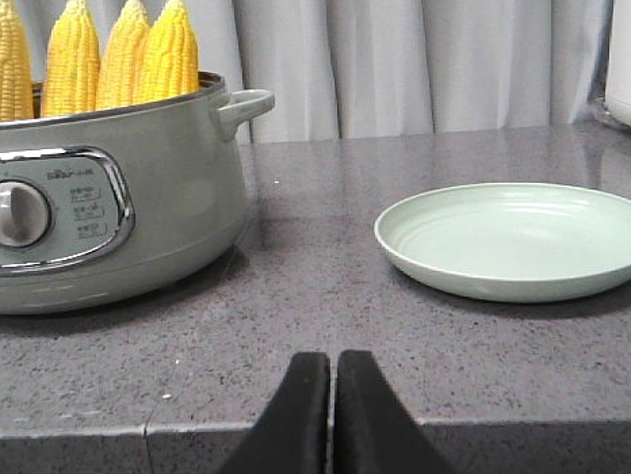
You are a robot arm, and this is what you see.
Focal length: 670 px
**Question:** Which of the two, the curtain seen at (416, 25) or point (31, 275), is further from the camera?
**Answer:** curtain seen at (416, 25)

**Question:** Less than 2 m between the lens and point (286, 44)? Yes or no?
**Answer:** yes

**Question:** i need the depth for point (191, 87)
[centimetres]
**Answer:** 52.8

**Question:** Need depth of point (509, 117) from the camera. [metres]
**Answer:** 0.899

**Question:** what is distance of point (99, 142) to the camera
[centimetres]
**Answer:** 41.2

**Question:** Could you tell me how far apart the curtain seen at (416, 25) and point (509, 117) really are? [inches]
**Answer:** 6.9

